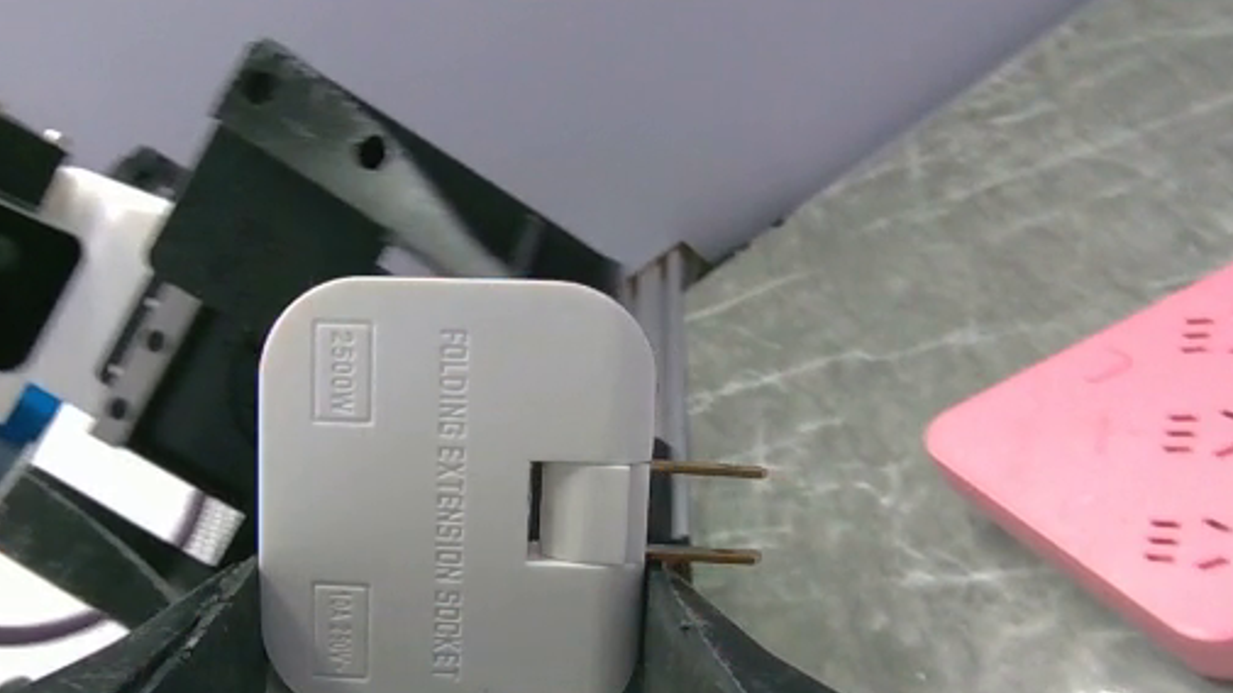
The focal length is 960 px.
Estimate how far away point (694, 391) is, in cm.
62.4
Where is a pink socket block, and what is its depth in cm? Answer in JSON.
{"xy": [1107, 457], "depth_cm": 33.9}
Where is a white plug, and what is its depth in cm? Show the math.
Location: (433, 411)
Edges: (259, 498), (645, 508)
Apparent size = sqrt((645 - 259)^2 + (508 - 498)^2) = 386 px
Physical size ≈ 5.5 cm
Distance from the camera = focal length * physical size / apparent size = 960 * 5.5 / 386 = 13.7 cm
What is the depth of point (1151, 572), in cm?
31.1
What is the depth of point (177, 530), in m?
0.229
